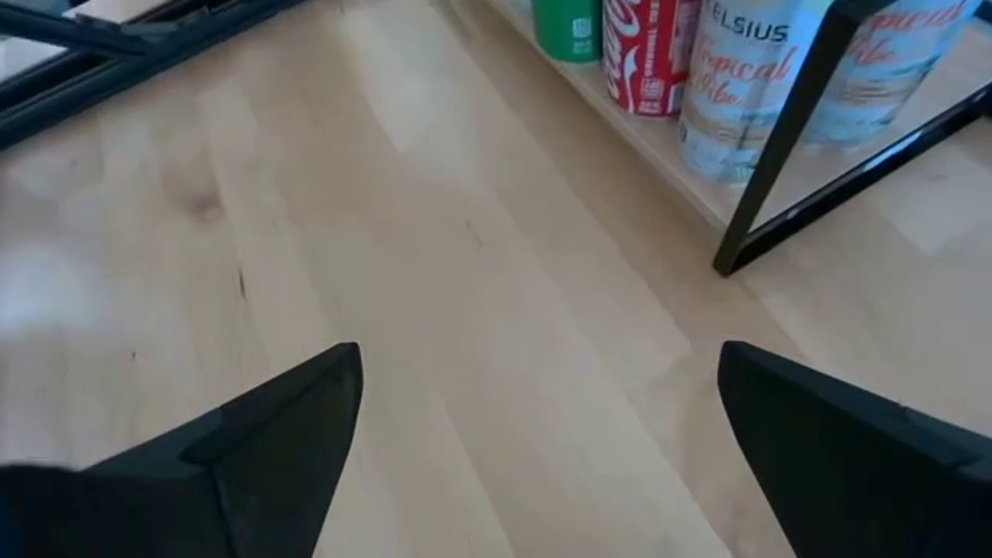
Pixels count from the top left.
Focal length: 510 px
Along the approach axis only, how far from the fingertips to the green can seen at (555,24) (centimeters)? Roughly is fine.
25cm

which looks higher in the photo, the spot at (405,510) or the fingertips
the fingertips

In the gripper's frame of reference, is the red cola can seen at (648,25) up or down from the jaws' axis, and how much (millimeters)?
85mm up

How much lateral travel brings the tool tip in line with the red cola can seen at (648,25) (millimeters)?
64mm right

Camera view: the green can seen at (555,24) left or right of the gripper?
right

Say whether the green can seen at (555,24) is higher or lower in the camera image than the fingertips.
higher

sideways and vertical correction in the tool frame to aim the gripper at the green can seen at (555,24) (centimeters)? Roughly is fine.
3cm right / 9cm up

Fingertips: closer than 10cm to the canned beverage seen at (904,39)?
no

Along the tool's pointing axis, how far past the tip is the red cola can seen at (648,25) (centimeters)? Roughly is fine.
18cm

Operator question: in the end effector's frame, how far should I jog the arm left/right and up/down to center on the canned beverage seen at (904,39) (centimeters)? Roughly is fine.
16cm right / 8cm up

